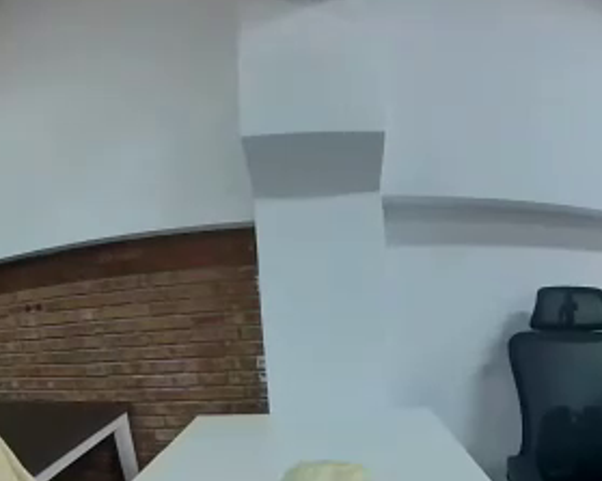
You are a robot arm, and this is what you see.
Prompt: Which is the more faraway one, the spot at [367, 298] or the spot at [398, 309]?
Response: spot at [398, 309]

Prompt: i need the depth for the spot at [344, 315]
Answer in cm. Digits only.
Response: 100.9

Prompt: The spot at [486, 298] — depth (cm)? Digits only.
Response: 118.5

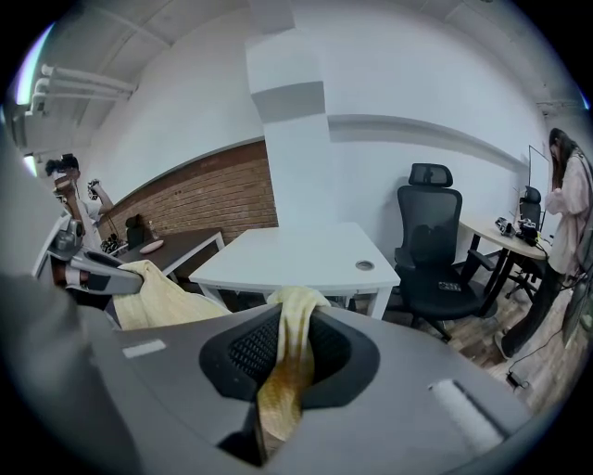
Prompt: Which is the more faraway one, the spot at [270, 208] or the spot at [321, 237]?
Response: spot at [270, 208]

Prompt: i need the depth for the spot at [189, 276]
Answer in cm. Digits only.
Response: 50.8

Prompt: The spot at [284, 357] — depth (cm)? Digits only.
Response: 9.1

